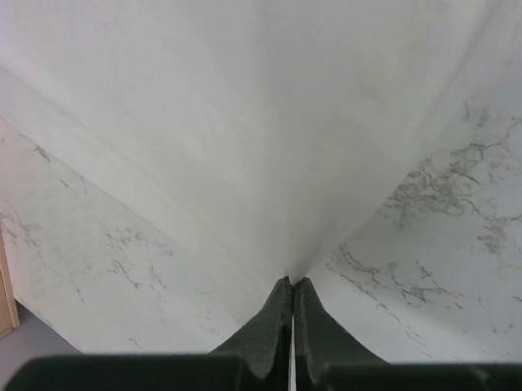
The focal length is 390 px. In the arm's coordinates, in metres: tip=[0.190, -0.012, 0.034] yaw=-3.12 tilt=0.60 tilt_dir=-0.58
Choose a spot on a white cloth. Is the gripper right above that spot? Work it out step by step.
White cloth: pixel (255, 124)
Where the gripper would land: (322, 253)
Offset right in the image ~ -0.030 m
Offset up in the image ~ 0.053 m
Image right, in the arm's axes = (cos(yaw), sin(yaw)) = (cos(-3.12), sin(-3.12)) = (-1.000, -0.022)
Image up, in the arm's axes = (-sin(yaw), cos(yaw)) = (0.022, -1.000)
Move = offset right * image right + offset up * image up = -0.030 * (-1.000, -0.022) + 0.053 * (0.022, -1.000) = (0.031, -0.052) m
New position = tip + move = (0.190, -0.012) + (0.031, -0.052) = (0.221, -0.064) m
Length of the move = sqrt(0.031**2 + (-0.052)**2) = 0.061 m
Lined up (within 0.02 m)? 0.061 >= 0.02, so no
